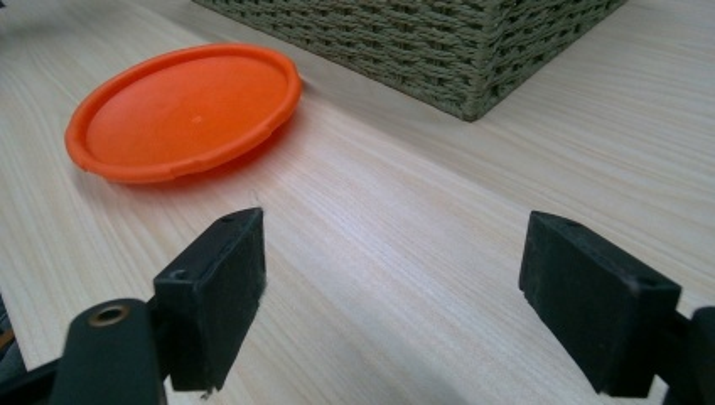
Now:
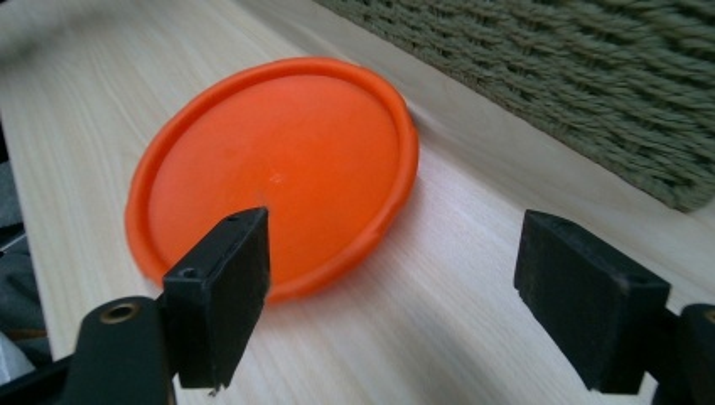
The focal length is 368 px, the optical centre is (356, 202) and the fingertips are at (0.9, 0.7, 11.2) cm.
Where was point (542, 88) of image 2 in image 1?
[383, 53]
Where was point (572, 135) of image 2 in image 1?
[406, 85]
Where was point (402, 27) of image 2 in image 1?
[298, 29]
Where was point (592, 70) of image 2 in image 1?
[403, 32]
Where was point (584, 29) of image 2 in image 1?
[395, 7]
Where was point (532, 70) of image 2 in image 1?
[375, 41]
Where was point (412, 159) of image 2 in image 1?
[296, 95]
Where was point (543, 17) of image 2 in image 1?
[373, 3]
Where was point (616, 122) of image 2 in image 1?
[423, 66]
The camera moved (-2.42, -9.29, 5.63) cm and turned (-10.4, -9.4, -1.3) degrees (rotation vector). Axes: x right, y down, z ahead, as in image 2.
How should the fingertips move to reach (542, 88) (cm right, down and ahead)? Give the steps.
In image 1: (383, 53)
Lens distortion: small
Without the rotation = (383, 53) rotated by (10.4, 9.4, 1.3) degrees = (456, -36)
Disparity in y = -36 - 88 = -124 px
Pixels from centre = -36 - 202 = -238 px
Depth = (focal length * move down - pixels from centre * move ahead) / disparity = (368 * (-9.29) - (-238) * 5.63) / (-124) = (-3418.72 - (-1339.94)) / (-124) = -2078.78 / (-124) = 16.8 cm
Right of the camera = (x - centre x) * depth / focal length = (542 - 356) * 16.8 / 368 = 8.5 cm
Down from the camera = (y - centre y) * depth / focal length = (88 - 202) * 16.8 / 368 = -5.2 cm
From the fingertips = (right, down, depth) - fingertips = (8.5, -5.2, 16.8) - (0.9, 0.7, 11.2) = (7.6, -5.9, 5.6) cm
Would closing now pinch that exact spot? no
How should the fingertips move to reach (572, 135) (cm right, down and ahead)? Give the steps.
In image 1: (406, 85)
Lens distortion: small
Without the rotation = (406, 85) rotated by (10.4, 9.4, 1.3) degrees = (480, 1)
Disparity in y = 1 - 135 = -134 px
Pixels from centre = 1 - 202 = -201 px
Depth = (focal length * move down - pixels from centre * move ahead) / disparity = (368 * (-9.29) - (-201) * 5.63) / (-134) = (-3418.72 - (-1131.63)) / (-134) = -2287.09 / (-134) = 17.1 cm
Right of the camera = (x - centre x) * depth / focal length = (572 - 356) * 17.1 / 368 = 10.0 cm
Down from the camera = (y - centre y) * depth / focal length = (135 - 202) * 17.1 / 368 = -3.1 cm
From the fingertips = (right, down, depth) - fingertips = (10.0, -3.1, 17.1) - (0.9, 0.7, 11.2) = (9.1, -3.8, 5.9) cm
Would closing now pinch that exact spot? no
